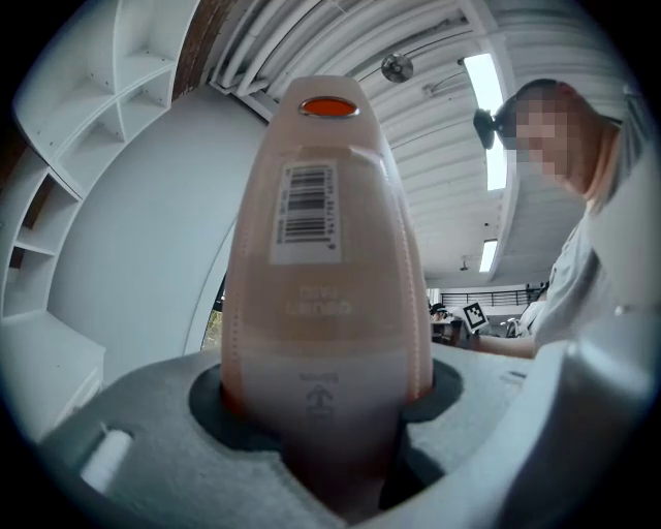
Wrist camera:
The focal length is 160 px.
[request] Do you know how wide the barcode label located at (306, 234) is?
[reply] Best guess: 3.4 centimeters.
